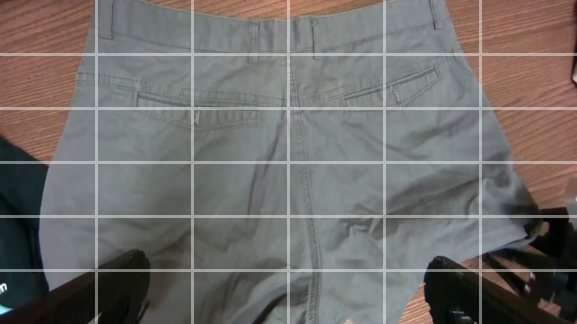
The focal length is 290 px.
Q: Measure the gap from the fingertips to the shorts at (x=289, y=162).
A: about 10.0 inches
